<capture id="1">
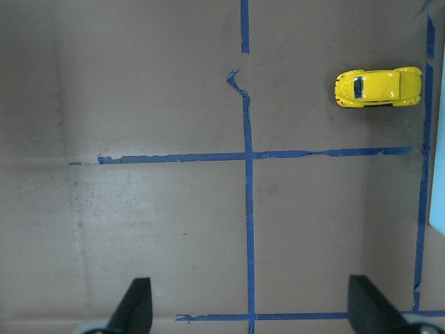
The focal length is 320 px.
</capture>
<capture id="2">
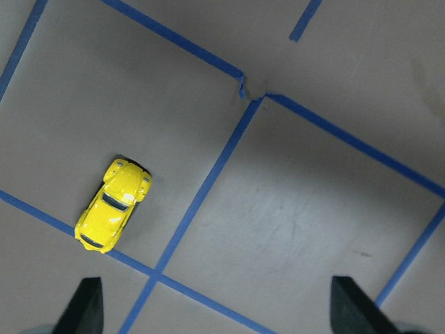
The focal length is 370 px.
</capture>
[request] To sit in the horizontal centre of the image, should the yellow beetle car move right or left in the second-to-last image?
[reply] left
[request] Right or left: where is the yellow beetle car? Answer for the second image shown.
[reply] left
